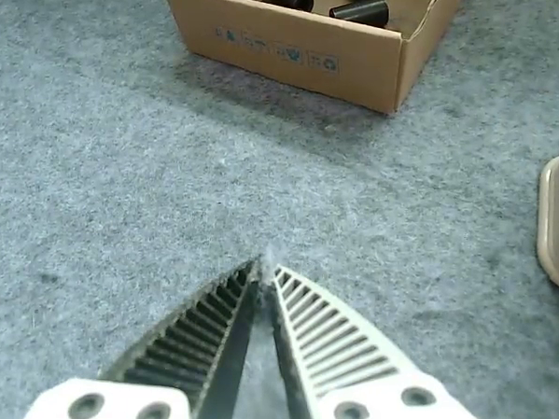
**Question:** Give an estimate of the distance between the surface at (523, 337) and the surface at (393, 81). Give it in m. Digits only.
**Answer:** 0.13

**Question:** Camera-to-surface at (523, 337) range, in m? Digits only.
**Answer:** 0.17

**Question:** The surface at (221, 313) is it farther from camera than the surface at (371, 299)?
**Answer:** No

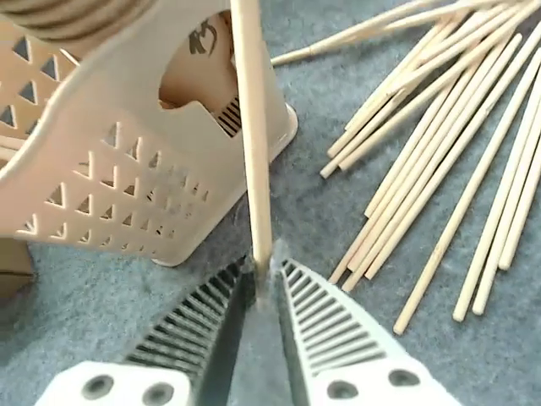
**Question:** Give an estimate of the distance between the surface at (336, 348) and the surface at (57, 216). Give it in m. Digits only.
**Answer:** 0.12

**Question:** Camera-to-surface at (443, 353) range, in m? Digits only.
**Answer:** 0.21

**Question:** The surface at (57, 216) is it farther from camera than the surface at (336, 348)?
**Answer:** Yes

